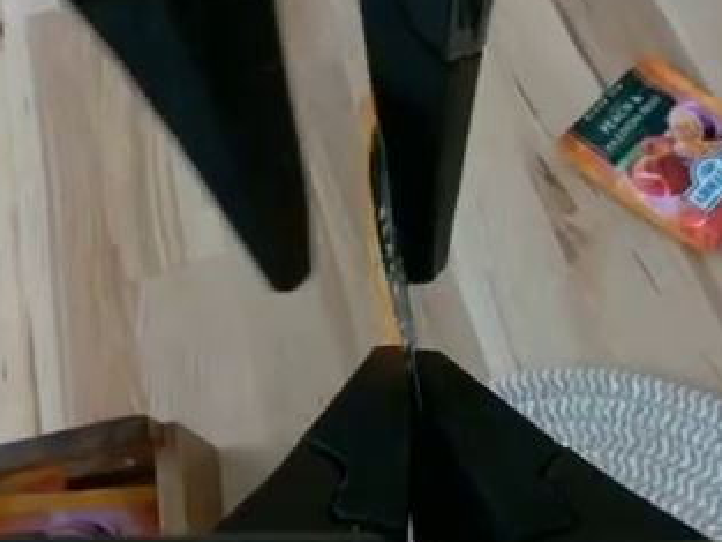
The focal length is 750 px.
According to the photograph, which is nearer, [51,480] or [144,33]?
[144,33]

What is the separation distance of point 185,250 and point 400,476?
0.268 m

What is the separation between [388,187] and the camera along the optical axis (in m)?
0.118

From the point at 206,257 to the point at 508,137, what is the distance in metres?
0.141

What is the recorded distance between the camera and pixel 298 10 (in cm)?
37.0

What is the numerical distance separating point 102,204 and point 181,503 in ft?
0.520

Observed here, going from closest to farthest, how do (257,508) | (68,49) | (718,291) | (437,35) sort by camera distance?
1. (257,508)
2. (437,35)
3. (718,291)
4. (68,49)

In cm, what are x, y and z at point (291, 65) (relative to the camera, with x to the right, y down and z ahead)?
(-3.3, -9.8, 35.7)

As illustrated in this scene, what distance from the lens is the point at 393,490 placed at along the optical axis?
2.59 inches

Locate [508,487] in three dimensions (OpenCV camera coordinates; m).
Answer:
(0.013, 0.019, 0.067)

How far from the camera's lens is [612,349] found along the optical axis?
28.4 centimetres

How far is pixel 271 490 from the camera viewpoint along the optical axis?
6.5 centimetres

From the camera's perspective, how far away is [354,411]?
83 millimetres

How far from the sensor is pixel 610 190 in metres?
0.309

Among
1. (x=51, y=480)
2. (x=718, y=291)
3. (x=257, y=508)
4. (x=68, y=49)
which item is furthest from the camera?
(x=68, y=49)

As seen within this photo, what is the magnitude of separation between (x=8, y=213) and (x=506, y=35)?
246 millimetres

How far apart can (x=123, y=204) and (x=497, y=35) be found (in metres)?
0.190

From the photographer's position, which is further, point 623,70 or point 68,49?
point 68,49

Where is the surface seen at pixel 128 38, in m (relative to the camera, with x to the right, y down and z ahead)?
(-0.036, -0.036, 0.115)

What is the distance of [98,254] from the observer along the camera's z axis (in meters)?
0.328

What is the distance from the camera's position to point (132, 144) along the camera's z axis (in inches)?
13.77

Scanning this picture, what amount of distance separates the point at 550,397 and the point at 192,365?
5.52 inches
